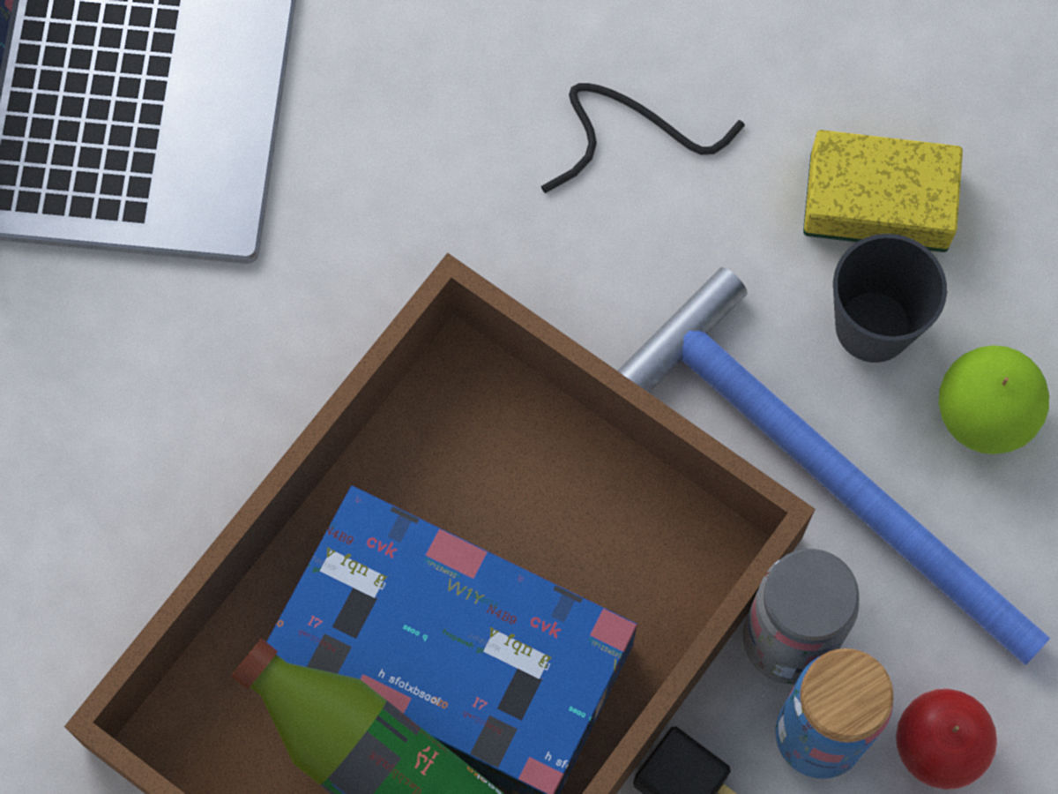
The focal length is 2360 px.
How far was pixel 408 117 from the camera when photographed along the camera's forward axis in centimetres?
170.0

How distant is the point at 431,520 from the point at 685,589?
7.01 inches

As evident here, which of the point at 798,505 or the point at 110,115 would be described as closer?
the point at 798,505

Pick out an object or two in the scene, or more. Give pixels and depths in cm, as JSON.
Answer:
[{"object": "cup", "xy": [886, 295], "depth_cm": 165.4}, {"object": "hammer", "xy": [822, 458], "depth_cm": 159.4}]

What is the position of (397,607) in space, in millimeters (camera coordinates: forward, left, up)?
(1516, 85, -135)

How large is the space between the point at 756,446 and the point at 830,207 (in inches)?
6.87

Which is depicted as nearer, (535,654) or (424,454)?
(535,654)

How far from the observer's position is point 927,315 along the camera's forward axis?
160.3 centimetres

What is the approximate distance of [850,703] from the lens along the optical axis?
1424 mm

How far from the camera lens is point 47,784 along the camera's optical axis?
1.548m

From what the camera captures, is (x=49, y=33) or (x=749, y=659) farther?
(x=49, y=33)

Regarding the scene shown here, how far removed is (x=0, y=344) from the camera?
1.644 meters

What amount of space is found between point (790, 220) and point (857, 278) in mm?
76

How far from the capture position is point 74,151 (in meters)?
1.676

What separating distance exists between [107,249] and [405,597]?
350 mm

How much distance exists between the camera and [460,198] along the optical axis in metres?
1.680

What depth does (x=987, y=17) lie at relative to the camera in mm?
1727

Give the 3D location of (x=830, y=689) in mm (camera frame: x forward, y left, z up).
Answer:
(1427, -183, -177)
